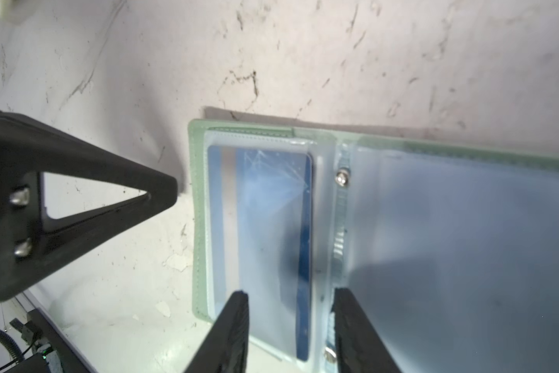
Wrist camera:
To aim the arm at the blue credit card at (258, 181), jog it 1.5 cm left and 2.4 cm up.
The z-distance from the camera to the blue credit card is 12.2 cm.
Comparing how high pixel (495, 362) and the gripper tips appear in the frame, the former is lower.
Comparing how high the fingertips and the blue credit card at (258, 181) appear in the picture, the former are lower.
